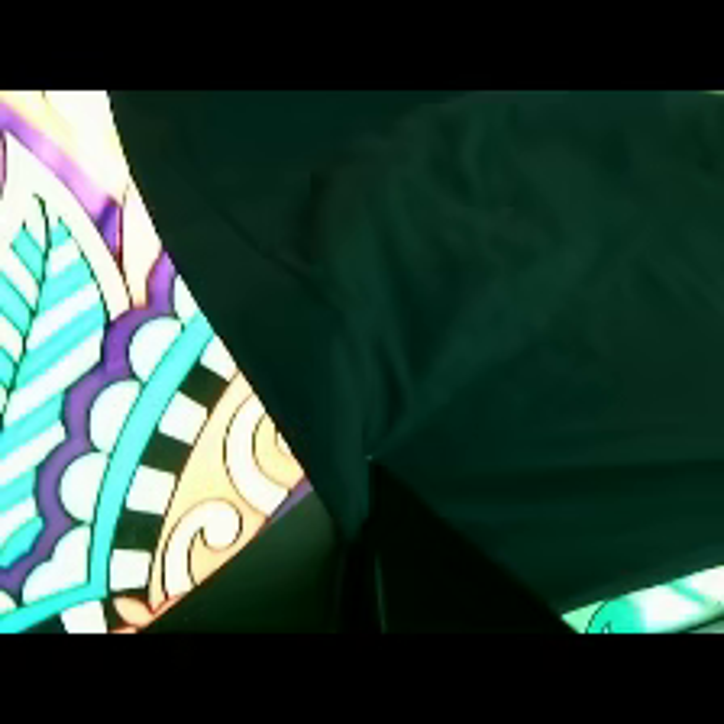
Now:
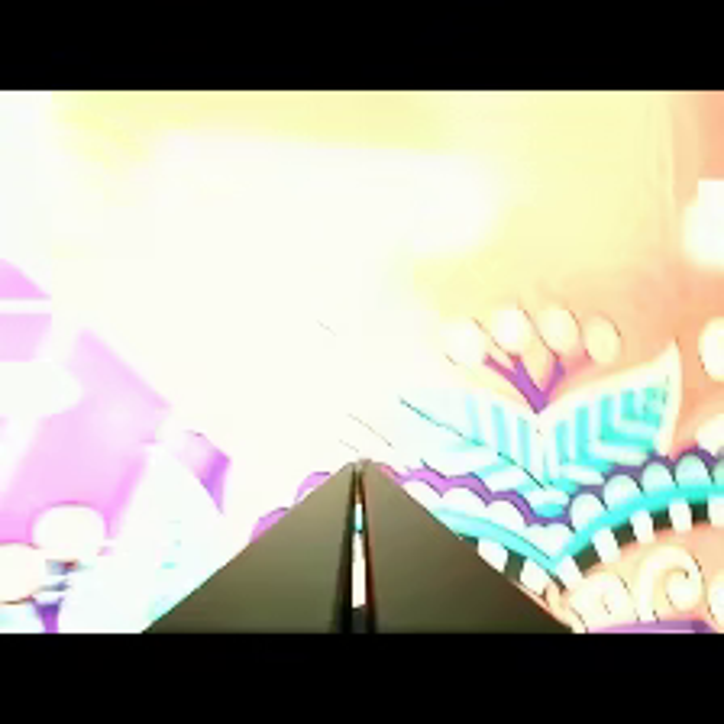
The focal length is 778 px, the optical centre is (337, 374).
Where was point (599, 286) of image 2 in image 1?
out of view
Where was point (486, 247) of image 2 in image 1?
out of view
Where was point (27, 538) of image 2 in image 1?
out of view
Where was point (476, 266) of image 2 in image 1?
out of view
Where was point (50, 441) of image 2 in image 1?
out of view
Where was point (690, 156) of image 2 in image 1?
out of view
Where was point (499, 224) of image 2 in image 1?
out of view
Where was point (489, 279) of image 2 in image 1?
out of view
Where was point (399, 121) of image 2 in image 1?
out of view
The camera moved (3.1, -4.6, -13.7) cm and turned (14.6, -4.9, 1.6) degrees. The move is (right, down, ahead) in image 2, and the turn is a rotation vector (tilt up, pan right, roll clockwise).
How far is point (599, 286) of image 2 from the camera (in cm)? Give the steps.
In image 1: out of view, so can't triangulate
Estimated depth ≈ 54.3 cm
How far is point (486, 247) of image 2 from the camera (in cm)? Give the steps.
In image 1: out of view, so can't triangulate
Estimated depth ≈ 51.7 cm
